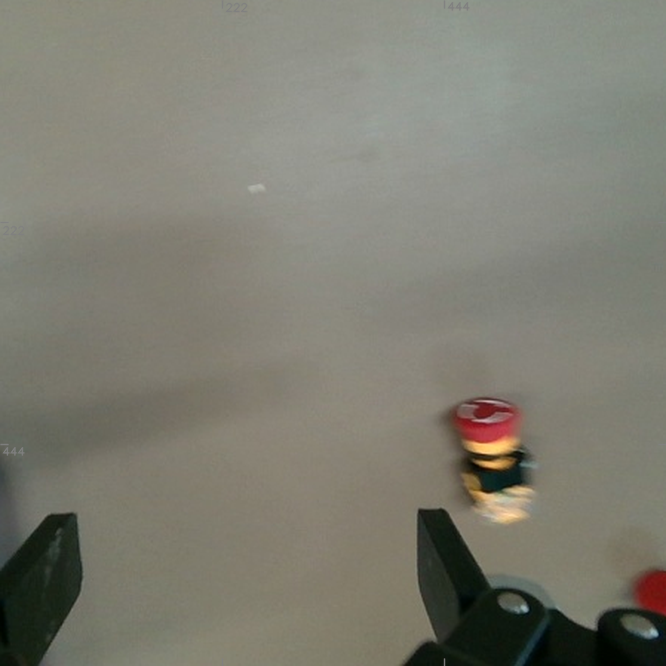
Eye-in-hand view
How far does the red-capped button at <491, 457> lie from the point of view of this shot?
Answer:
367 mm
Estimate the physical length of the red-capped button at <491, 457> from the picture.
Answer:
83 mm
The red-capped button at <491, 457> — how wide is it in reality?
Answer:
44 mm
